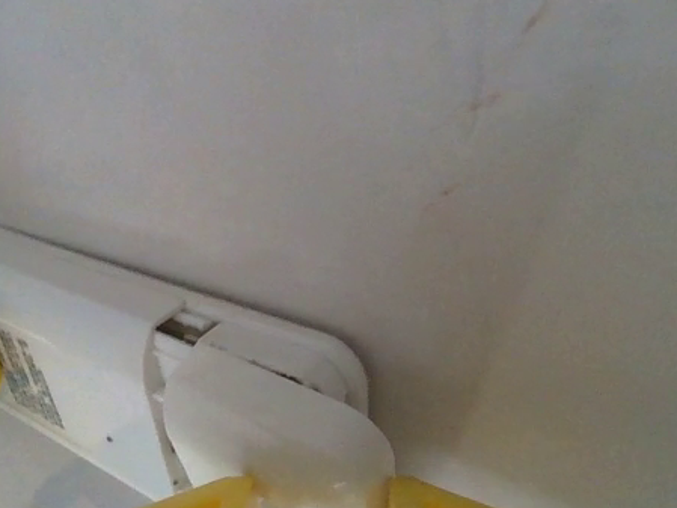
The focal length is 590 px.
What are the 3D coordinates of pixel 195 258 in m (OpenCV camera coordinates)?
(-0.027, 0.001, 0.110)

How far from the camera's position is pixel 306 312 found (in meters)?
0.100

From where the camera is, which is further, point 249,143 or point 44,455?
point 44,455

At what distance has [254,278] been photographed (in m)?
0.103

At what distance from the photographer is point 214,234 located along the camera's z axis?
104mm

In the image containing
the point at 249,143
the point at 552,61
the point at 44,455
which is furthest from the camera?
the point at 44,455

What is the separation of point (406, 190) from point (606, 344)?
0.106 feet

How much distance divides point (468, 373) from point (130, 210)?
0.070 meters

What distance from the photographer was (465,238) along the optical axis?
0.079 meters

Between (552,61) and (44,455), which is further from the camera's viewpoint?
(44,455)

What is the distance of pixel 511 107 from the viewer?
0.069m

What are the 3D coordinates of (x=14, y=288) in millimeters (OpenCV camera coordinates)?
(-69, 7, 122)

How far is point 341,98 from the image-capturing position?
3.16 inches

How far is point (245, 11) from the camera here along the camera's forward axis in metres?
0.082

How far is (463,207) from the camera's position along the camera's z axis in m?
0.078

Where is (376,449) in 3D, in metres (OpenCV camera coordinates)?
(0.005, 0.028, 0.085)

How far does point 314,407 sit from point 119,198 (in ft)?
0.188

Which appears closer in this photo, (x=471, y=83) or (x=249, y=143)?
(x=471, y=83)

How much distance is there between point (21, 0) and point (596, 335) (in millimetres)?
108

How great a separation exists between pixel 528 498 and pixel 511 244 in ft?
0.143

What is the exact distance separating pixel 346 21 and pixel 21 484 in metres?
0.233

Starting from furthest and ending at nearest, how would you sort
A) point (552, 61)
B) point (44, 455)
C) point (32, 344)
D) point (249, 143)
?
point (44, 455) > point (32, 344) > point (249, 143) > point (552, 61)

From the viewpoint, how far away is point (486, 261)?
79 millimetres
